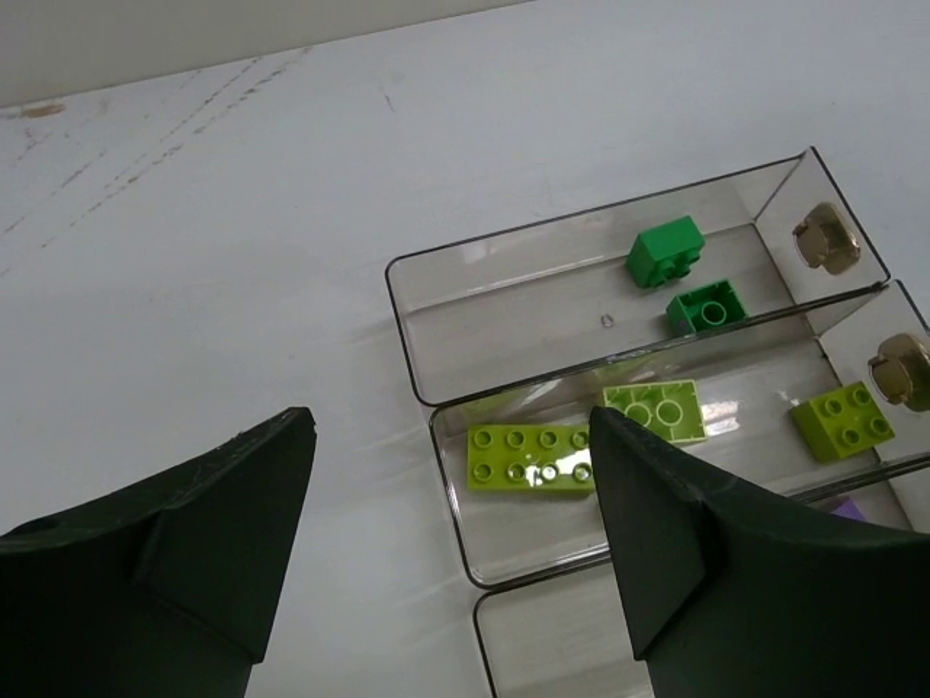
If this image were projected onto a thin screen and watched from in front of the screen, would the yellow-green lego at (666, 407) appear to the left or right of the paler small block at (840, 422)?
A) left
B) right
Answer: A
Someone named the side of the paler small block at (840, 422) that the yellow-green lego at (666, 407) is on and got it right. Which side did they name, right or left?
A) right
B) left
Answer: B
